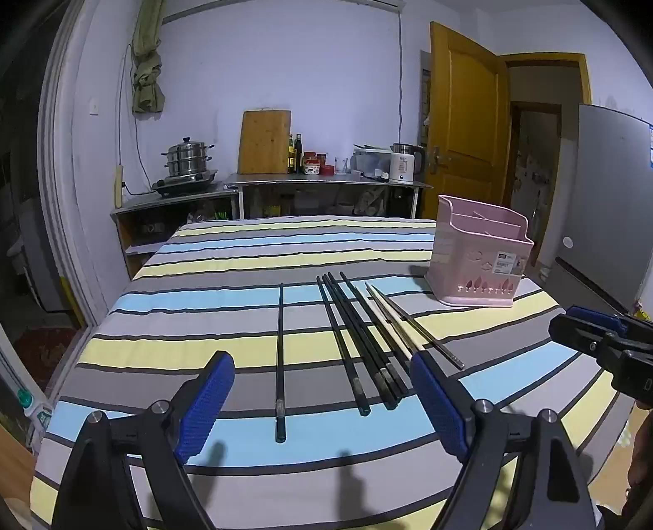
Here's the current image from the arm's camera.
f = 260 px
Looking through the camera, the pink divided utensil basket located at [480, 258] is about 0.306 metres away.
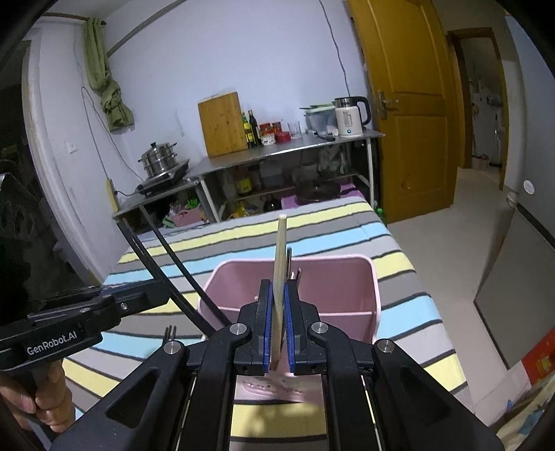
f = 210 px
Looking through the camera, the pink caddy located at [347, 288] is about 0.190 metres away.
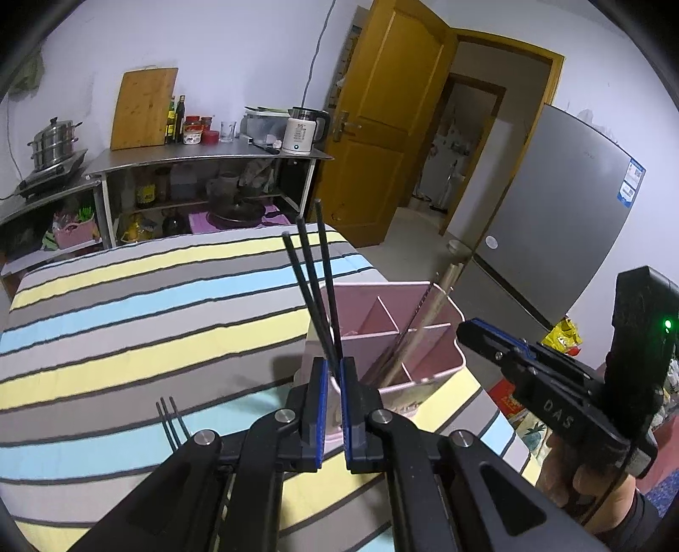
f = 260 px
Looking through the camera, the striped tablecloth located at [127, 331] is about 0.268 metres away.
